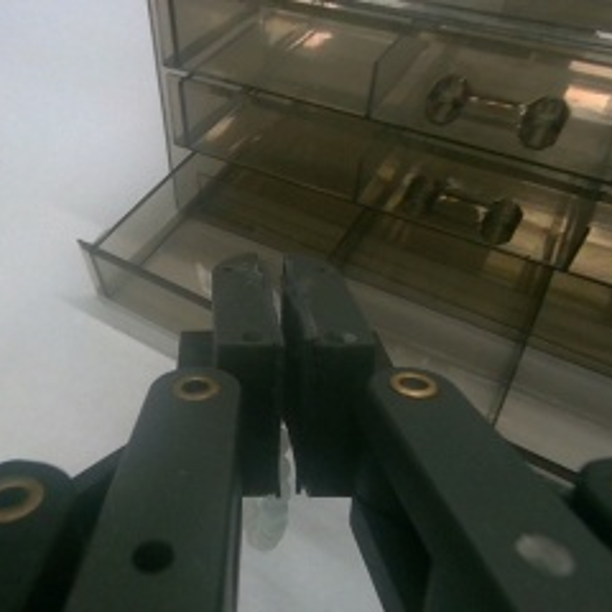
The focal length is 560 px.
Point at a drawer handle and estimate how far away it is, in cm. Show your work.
Location: (536, 118)
Opposite edges: (428, 97), (562, 127)
Size in pixels = sqrt((562 - 428)^2 + (127 - 97)^2) = 137 px
Actual size: about 3.5 cm
Depth = focal length * actual size / size in pixels = 560 * 3.5 / 137 = 14.3 cm
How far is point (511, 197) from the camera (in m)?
0.165
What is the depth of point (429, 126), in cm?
16.3
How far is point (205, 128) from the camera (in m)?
0.211
